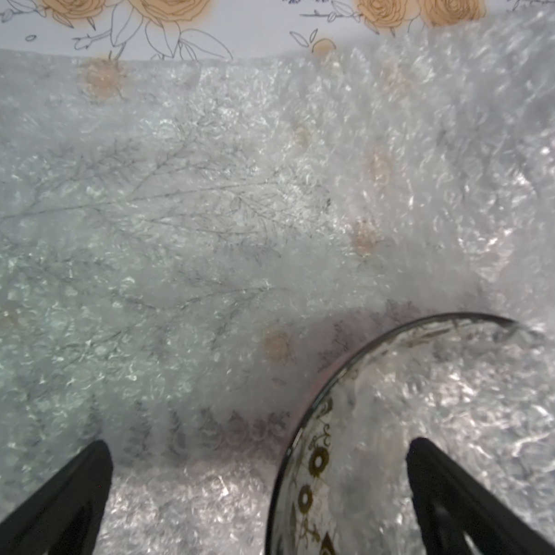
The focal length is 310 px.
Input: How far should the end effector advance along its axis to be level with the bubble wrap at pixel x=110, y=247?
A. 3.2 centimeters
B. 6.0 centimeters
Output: B. 6.0 centimeters
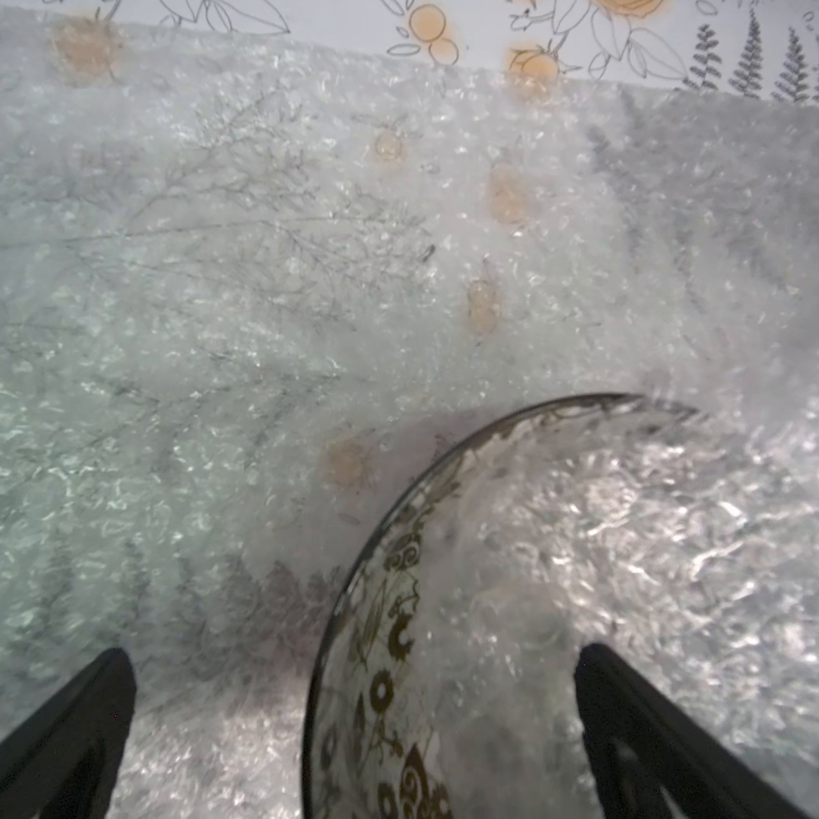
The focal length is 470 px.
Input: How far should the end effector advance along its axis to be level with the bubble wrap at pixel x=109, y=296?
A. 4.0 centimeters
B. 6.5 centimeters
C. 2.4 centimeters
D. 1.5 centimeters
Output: B. 6.5 centimeters
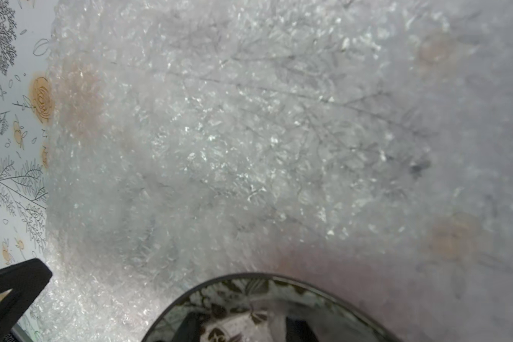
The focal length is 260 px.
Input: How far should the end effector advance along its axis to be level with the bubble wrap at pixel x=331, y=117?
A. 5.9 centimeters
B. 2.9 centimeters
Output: B. 2.9 centimeters
